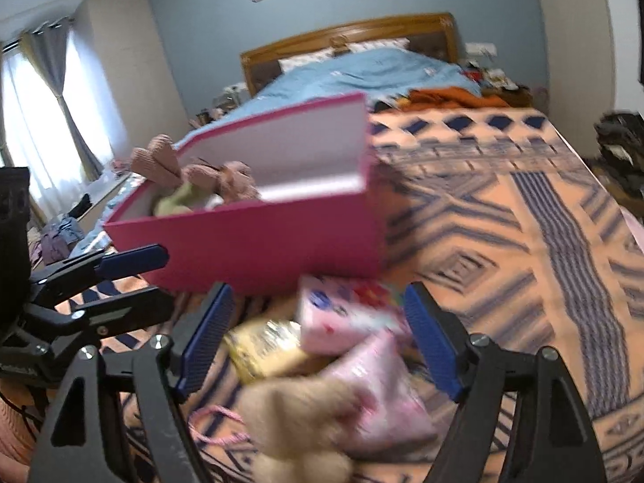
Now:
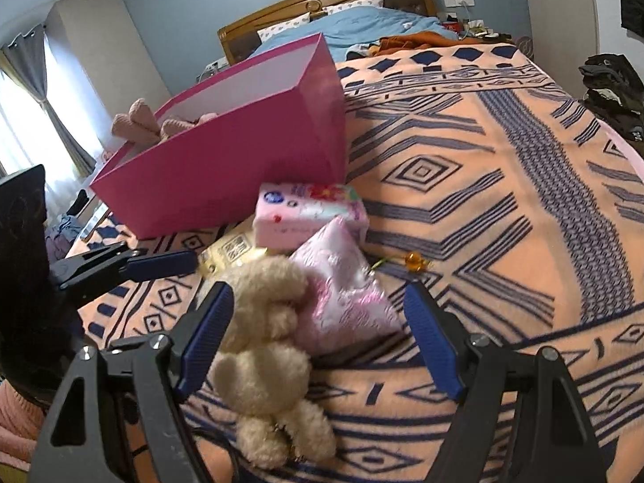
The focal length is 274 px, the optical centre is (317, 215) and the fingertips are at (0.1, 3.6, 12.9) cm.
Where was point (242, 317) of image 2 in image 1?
[292, 431]
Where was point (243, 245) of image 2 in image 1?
[280, 336]
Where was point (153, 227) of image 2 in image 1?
[169, 281]
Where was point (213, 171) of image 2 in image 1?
[248, 251]
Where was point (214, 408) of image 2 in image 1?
out of view
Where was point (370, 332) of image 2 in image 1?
[406, 436]
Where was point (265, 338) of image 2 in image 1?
[314, 448]
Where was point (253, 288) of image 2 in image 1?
[306, 408]
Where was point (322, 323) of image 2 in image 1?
[365, 431]
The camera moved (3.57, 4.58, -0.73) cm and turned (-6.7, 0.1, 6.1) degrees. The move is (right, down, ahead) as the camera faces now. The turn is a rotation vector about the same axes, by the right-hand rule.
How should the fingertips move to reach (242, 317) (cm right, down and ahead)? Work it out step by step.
Same point in image 1: (292, 431)
Lens distortion: too large to triangulate
Depth by eye ≈ 12.2 cm
Right of the camera ≈ -3.6 cm
Down from the camera ≈ 4.9 cm
Offset = (right, down, depth) − fingertips = (-3.6, 4.9, 12.2) − (0.1, 3.6, 12.9) = (-3.7, 1.3, -0.7) cm
Is that point where the fingertips would close? maybe
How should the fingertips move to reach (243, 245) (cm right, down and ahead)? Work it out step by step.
Same point in image 1: (280, 336)
Lens distortion: too large to triangulate
Depth by eye ≈ 19.9 cm
Right of the camera = (x − centre x) × depth / focal length = (243 − 317) × 19.9 / 274 = -5.4 cm
Down from the camera = (y − centre y) × depth / focal length = (245 − 215) × 19.9 / 274 = 2.2 cm
Offset = (right, down, depth) − fingertips = (-5.4, 2.2, 19.9) − (0.1, 3.6, 12.9) = (-5.5, -1.4, 7.0) cm
Is that point where the fingertips would close? no
